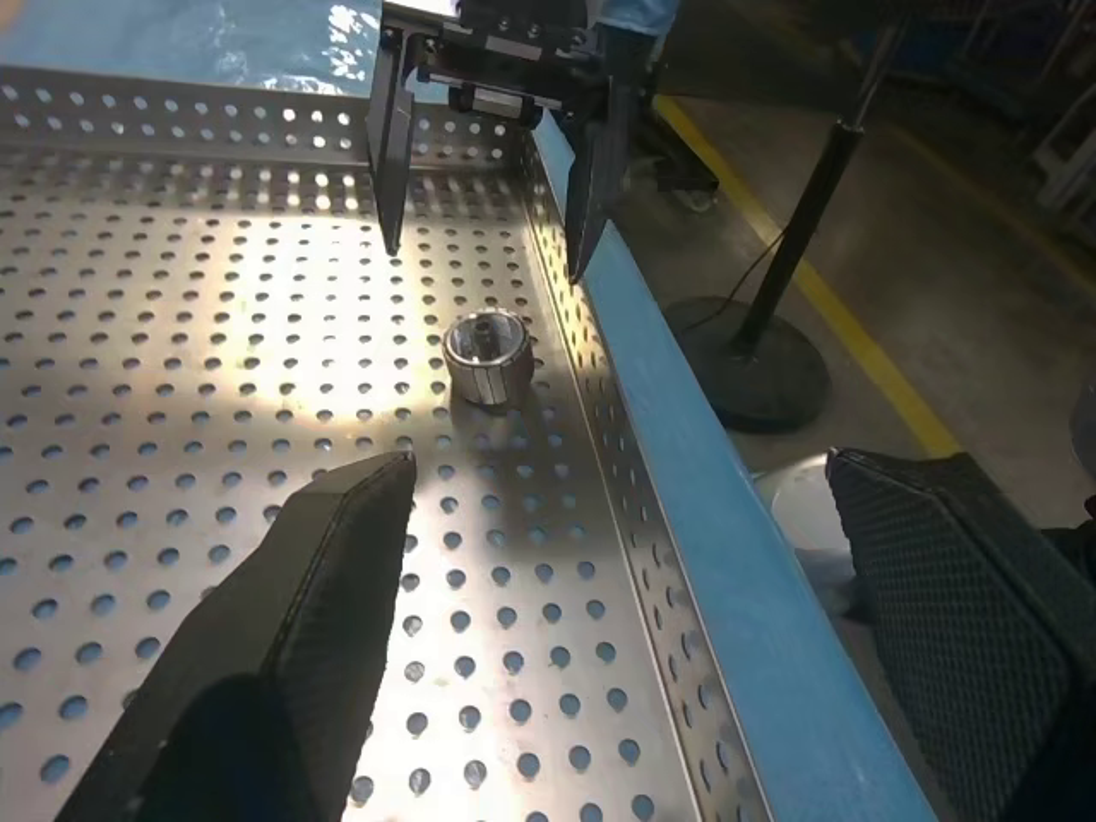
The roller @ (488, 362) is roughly 3.3cm across.
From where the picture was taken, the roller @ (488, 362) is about 25.6cm away.
